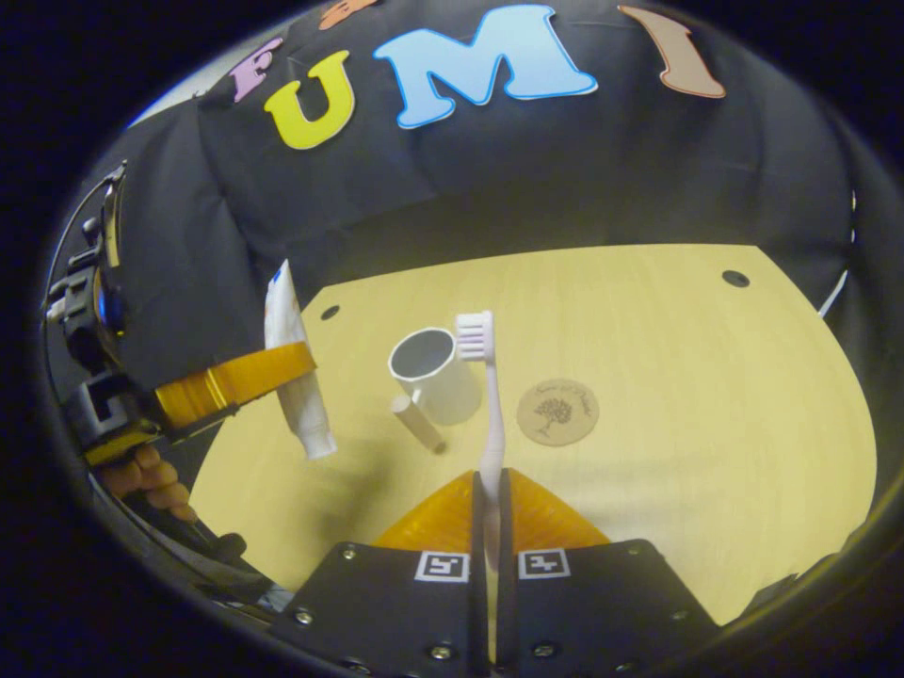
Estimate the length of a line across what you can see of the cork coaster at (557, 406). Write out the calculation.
Physical span ≈ 9.3 cm
Edges: (517, 412), (598, 412)
Span in pixels = 598 − 517 = 81 px
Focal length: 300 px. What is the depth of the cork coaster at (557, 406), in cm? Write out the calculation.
Depth = focal length × physical span ÷ span in pixels = 300 × 9.3 ÷ 81 = 34.4 cm
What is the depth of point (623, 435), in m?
0.286
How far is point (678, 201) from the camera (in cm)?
43.3
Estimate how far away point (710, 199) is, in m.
0.402
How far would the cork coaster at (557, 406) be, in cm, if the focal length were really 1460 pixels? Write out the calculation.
Depth = focal length × physical span ÷ span in pixels = 1460 × 9.3 ÷ 81 = 167.6 cm
